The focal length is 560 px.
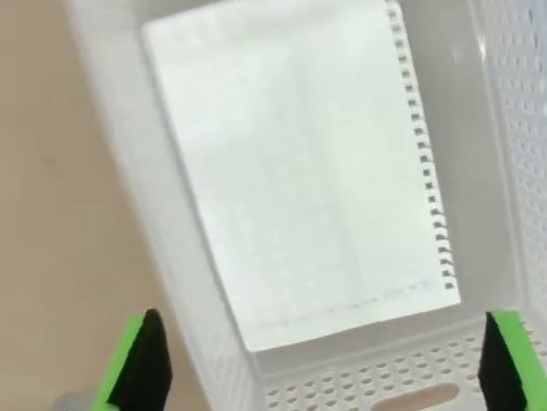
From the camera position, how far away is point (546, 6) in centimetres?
22.3

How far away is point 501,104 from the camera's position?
0.305 metres

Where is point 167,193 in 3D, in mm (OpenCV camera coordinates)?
(-56, -6, 292)

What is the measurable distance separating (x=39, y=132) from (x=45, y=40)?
54 millimetres

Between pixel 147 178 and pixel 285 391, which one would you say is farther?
pixel 285 391

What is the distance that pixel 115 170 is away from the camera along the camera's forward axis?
32.1 centimetres

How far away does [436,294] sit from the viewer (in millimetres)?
339

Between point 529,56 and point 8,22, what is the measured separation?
291 mm

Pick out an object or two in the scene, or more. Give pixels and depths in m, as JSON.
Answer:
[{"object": "white perforated basket", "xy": [530, 93], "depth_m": 0.265}]

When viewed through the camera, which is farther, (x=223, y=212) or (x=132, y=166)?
(x=223, y=212)

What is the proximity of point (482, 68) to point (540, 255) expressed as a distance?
11.8 centimetres

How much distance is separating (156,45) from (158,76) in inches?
0.67

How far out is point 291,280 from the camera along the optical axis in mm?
338

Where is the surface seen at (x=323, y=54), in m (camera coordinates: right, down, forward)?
(0.027, -0.082, 0.299)

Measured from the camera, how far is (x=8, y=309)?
13.71 inches

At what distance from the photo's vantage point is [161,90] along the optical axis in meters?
0.304

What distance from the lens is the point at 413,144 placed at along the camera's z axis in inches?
12.34

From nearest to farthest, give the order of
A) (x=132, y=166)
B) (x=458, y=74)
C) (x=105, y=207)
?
1. (x=132, y=166)
2. (x=458, y=74)
3. (x=105, y=207)
